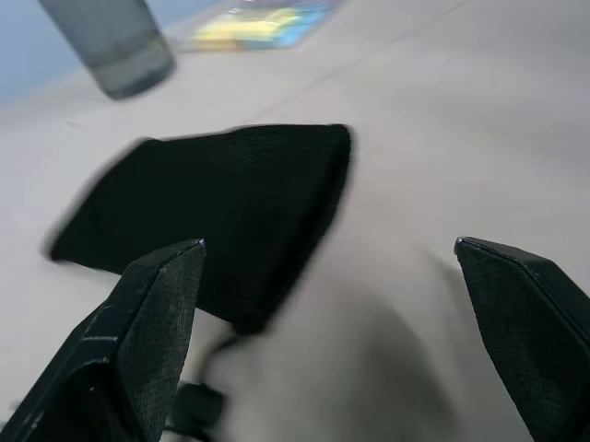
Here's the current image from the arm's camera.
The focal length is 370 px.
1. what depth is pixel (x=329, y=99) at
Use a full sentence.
The distance from the camera to pixel (x=329, y=99) is 23 cm.
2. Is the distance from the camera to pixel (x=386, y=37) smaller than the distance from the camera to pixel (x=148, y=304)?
No
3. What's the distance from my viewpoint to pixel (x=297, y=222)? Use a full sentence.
The distance between the lens and pixel (x=297, y=222) is 14 cm.
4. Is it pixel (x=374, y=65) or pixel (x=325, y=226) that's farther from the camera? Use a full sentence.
Depth comparison of pixel (x=374, y=65) and pixel (x=325, y=226): the farther is pixel (x=374, y=65).
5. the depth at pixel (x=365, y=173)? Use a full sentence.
Measured from the camera, pixel (x=365, y=173) is 17 cm away.
